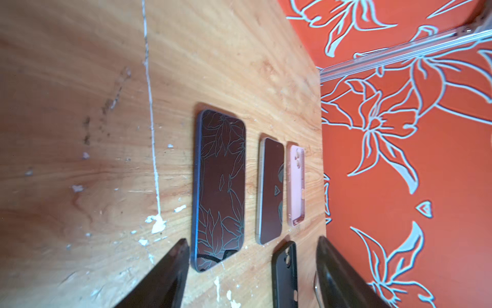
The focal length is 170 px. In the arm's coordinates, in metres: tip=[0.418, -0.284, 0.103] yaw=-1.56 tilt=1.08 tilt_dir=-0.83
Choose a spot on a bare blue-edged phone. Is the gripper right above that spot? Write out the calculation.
Bare blue-edged phone: pixel (219, 186)
Going straight down, the gripper lands at: (164, 225)
Gap right in the image ≈ 0.053 m
Gap up in the image ≈ 0.027 m
Image right, in the arm's axes = (cos(yaw), sin(yaw)) = (cos(-1.56), sin(-1.56)) = (0.011, -1.000)
Image up, in the arm's axes = (-sin(yaw), cos(yaw)) = (1.000, 0.011)
Move = gap right * image right + gap up * image up = 0.053 * (0.011, -1.000) + 0.027 * (1.000, 0.011) = (0.028, -0.053) m
New position = tip + move = (0.418, -0.284) + (0.028, -0.053) = (0.446, -0.337) m
Distance to move = sqrt(0.028^2 + (-0.053)^2) = 0.060 m
Lined up (within 0.02 m)? 0.060 >= 0.02, so no
